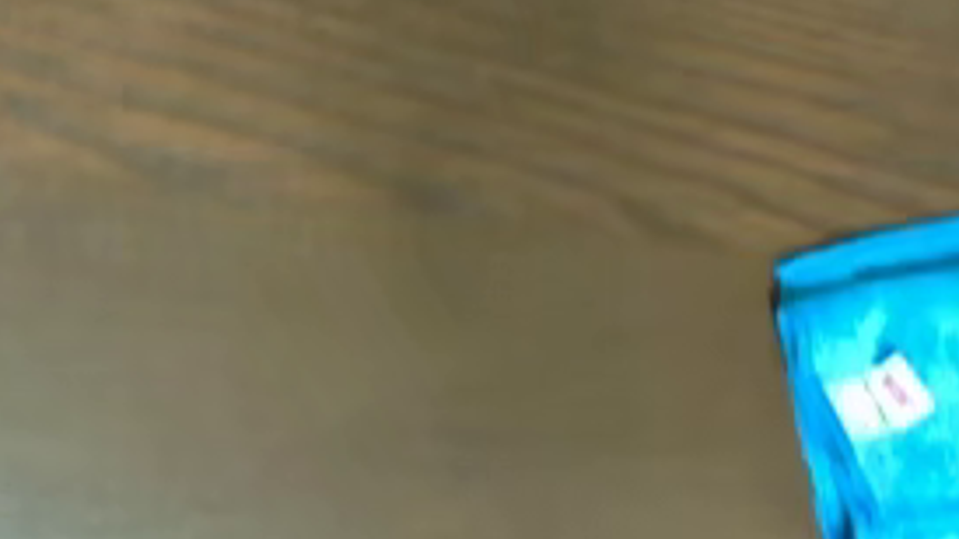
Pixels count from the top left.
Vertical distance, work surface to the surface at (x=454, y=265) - 0.0 cm
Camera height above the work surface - 36.6 cm
